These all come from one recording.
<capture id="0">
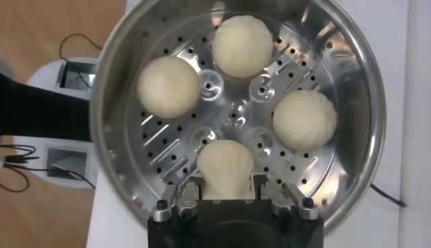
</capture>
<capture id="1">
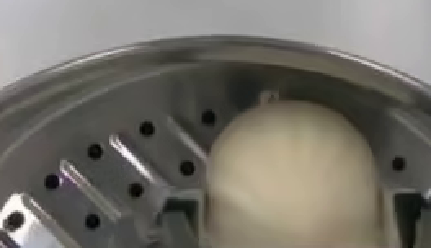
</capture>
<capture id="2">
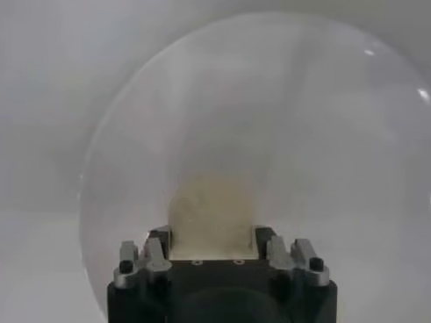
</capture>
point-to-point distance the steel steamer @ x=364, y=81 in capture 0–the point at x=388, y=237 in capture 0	36 centimetres
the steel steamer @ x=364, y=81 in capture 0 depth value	23 centimetres
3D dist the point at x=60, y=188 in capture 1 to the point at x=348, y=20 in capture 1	24 centimetres
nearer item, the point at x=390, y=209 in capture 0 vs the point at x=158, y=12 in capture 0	The point at x=158, y=12 in capture 0
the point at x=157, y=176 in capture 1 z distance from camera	24 centimetres
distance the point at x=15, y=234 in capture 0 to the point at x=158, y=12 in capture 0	145 centimetres
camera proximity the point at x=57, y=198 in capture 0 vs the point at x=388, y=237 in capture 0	The point at x=388, y=237 in capture 0
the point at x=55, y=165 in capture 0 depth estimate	91 centimetres
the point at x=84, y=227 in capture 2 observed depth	22 centimetres
